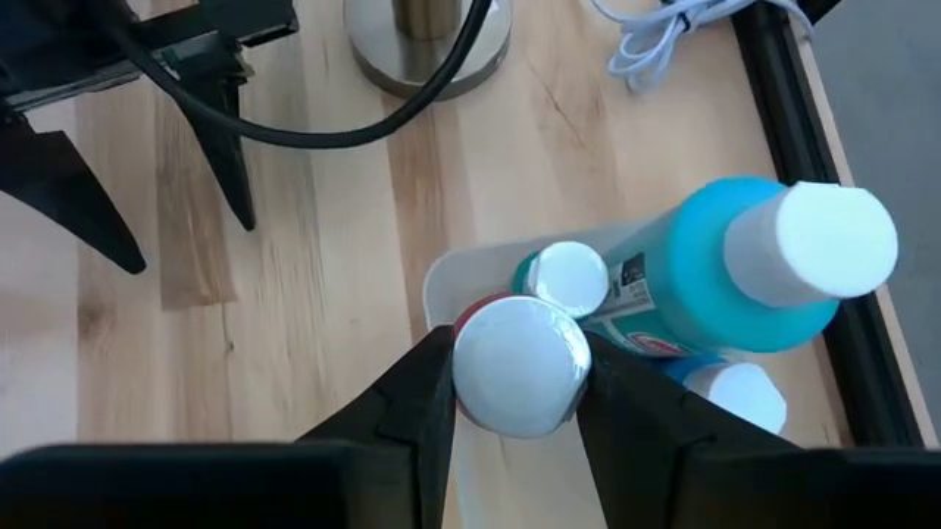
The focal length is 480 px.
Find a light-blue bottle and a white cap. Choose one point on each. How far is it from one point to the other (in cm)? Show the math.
Light-blue bottle: pixel (678, 310), depth ≈ 12.7 cm
White cap: pixel (812, 243), depth ≈ 10.1 cm
Difference across the image ≈ 2.4 cm
Depth difference = 12.7 - 10.1 = 2.6 cm
Distance = sqrt(difference across the image^2 + depth difference^2) = sqrt(2.4^2 + 2.6^2) = 3.5 cm
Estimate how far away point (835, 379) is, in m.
0.261
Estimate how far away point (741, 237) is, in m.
0.113
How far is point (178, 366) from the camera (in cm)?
25.0
